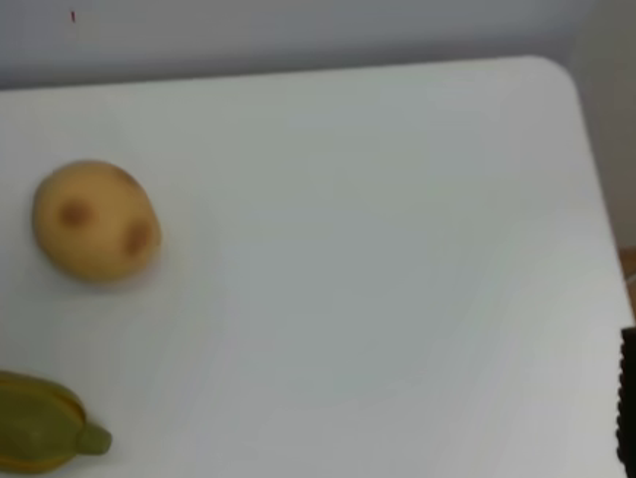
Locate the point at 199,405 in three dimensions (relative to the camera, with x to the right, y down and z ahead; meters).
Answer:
(-0.068, 0.095, 0.513)

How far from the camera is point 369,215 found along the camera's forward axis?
558 millimetres

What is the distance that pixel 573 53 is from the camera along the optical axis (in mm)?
634

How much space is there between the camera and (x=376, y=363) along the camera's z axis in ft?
1.705

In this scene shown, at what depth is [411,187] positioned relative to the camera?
56.5 cm

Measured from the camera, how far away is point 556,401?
508 mm

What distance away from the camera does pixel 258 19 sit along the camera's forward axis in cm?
56.2

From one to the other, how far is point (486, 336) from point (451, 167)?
0.114m

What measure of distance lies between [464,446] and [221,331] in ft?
0.508

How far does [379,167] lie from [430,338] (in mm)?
118

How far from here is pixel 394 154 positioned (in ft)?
1.886

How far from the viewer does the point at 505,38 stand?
0.602 metres

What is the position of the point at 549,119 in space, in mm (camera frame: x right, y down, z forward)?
(151, -79, 581)

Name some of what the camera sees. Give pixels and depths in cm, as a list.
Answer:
- potato [94,221]: 52.4 cm

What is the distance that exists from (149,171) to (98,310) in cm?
9.8
